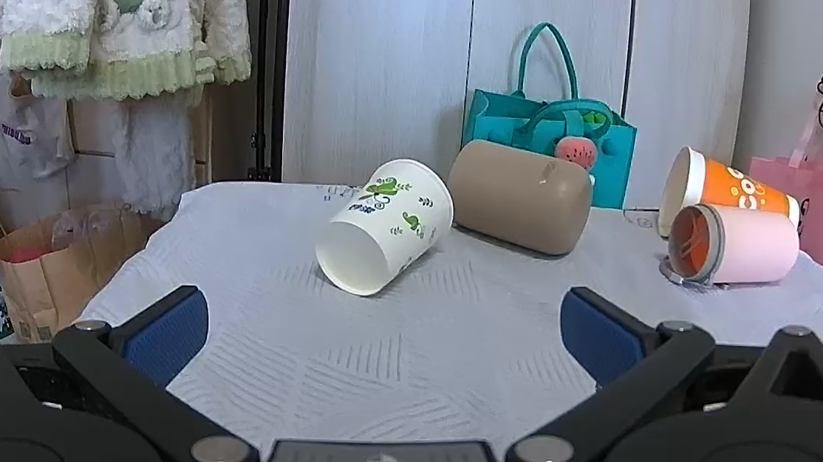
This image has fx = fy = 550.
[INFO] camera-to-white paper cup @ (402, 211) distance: 0.337 m
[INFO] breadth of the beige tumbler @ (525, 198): 0.070 m
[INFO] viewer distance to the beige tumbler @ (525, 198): 0.398 m
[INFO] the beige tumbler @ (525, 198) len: 0.114 m
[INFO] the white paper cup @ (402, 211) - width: 0.054 m
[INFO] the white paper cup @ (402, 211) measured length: 0.097 m
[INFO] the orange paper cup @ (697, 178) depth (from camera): 0.435 m
